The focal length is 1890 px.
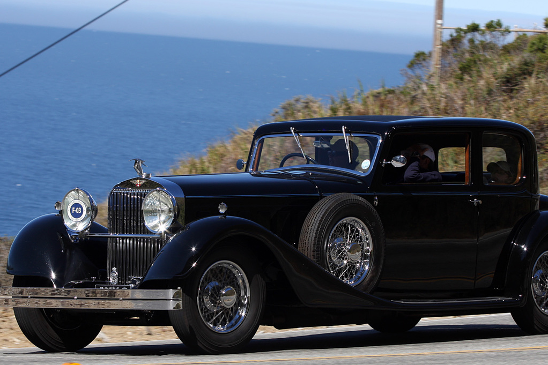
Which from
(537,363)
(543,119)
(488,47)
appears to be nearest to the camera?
(537,363)

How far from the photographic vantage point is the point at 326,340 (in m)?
18.9

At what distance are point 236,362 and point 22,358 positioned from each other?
243 centimetres

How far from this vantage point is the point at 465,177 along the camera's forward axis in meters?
18.0

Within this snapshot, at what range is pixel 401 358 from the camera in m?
15.1

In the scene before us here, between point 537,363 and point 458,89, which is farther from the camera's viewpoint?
point 458,89

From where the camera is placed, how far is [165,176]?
16220mm

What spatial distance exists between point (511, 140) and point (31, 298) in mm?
6154

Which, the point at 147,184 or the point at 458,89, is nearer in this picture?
the point at 147,184

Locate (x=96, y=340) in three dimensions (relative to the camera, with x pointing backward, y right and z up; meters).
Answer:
(-20.89, -1.96, -1.74)

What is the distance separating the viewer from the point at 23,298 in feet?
48.2

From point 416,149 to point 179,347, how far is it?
9.41 feet

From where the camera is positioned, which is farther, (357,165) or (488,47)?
(488,47)

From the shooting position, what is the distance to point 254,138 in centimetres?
1937

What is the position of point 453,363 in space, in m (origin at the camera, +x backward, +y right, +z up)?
(-14.55, 1.38, -1.39)

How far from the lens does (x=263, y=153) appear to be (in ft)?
63.0

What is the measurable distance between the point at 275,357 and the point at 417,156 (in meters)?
3.20

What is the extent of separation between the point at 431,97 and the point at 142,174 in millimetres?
27755

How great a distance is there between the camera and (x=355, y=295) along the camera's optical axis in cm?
1553

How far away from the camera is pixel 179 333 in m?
14.1

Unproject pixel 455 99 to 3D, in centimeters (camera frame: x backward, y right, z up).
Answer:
(-4258, 408, 185)

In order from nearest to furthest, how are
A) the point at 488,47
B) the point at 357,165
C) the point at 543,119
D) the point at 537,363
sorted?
the point at 537,363 < the point at 357,165 < the point at 543,119 < the point at 488,47

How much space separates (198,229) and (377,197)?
3006 millimetres
